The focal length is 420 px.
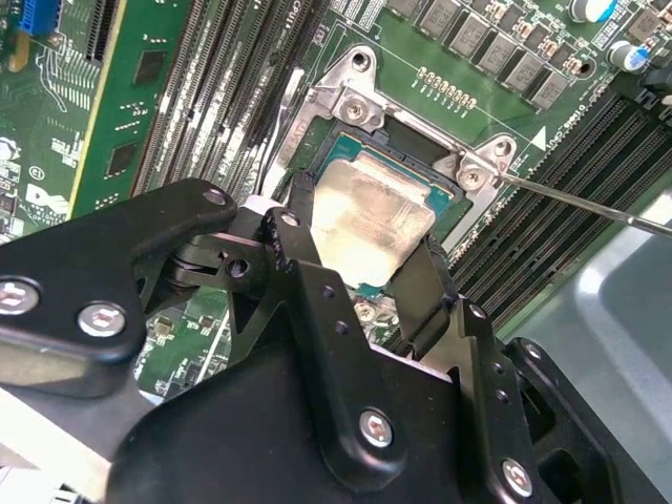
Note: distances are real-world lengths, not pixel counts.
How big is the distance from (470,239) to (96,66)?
0.141 metres

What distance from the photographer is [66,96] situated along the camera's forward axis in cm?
13.2

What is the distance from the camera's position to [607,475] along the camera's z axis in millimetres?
82

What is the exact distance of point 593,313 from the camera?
15.9 centimetres

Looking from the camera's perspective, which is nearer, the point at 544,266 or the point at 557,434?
the point at 557,434

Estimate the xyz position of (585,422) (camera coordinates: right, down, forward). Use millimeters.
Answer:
(57, 39, 93)

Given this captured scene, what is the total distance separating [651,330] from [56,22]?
0.211 meters

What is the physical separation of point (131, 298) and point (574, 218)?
152 millimetres

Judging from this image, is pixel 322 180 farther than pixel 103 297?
Yes

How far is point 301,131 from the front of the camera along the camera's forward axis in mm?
137

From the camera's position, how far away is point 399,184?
5.45 inches

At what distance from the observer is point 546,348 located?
17.1 centimetres

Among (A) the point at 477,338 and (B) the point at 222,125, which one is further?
(B) the point at 222,125

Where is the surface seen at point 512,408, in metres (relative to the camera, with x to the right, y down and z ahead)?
(0.036, 0.032, 0.083)

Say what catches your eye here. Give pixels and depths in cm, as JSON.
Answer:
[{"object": "cpu", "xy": [373, 215], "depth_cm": 14.2}, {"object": "thin steel locking lever", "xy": [588, 205], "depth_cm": 10.7}]

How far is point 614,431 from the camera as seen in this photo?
5.26 inches

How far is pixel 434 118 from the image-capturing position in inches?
5.31

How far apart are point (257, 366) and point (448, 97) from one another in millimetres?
104
